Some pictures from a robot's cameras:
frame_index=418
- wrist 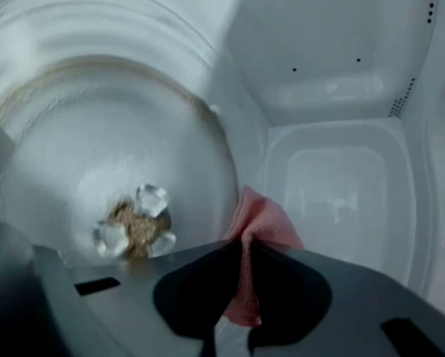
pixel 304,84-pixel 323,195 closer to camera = pixel 304,84
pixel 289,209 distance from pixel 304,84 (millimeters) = 144
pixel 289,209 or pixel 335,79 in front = pixel 335,79
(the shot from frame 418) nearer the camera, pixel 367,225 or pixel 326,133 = pixel 367,225
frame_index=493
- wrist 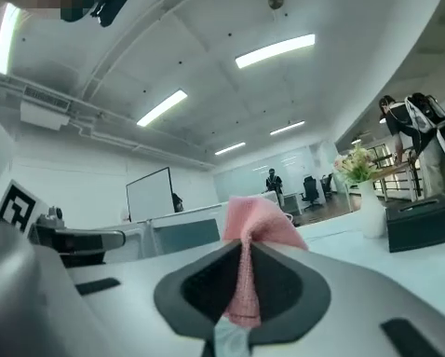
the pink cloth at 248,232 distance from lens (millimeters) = 112
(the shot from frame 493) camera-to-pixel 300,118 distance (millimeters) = 4862
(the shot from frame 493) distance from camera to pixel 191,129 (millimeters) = 5073
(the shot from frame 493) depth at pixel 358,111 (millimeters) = 2340
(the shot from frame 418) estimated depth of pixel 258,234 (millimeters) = 108
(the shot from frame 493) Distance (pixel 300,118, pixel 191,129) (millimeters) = 4374
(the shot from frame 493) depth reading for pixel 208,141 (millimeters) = 6161
